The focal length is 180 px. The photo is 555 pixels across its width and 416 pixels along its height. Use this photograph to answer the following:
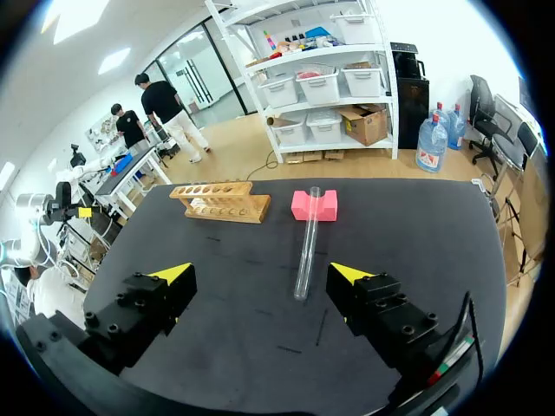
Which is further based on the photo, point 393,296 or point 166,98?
point 166,98

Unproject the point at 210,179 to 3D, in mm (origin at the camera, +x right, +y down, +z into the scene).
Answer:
(-691, -274, 2182)

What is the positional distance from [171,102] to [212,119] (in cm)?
225.0

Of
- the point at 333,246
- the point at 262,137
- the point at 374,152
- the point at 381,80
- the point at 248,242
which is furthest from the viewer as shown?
the point at 262,137

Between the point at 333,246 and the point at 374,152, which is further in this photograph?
the point at 374,152

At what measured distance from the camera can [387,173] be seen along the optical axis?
125.4 centimetres

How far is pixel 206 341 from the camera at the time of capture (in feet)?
0.759

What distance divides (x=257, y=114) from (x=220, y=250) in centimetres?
340.6

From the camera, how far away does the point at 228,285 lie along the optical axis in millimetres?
300

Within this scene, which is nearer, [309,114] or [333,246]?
[333,246]

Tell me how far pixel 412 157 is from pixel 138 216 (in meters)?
2.008

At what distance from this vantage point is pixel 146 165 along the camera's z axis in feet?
10.358

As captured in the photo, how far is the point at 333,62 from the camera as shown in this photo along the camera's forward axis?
125.1cm

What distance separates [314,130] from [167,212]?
133.4 centimetres

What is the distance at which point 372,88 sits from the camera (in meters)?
0.961

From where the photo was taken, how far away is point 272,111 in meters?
1.425

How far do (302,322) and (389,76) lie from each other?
4.827 ft

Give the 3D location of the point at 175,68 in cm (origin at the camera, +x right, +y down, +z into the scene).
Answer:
(-211.4, -310.8, 303.5)

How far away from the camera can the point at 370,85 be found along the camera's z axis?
94.4 cm

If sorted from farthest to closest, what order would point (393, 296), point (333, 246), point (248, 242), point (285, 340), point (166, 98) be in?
point (166, 98) → point (248, 242) → point (333, 246) → point (285, 340) → point (393, 296)

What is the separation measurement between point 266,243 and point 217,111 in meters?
4.299

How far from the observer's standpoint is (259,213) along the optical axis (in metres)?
0.375

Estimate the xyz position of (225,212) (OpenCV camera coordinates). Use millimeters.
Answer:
(-95, 25, 414)
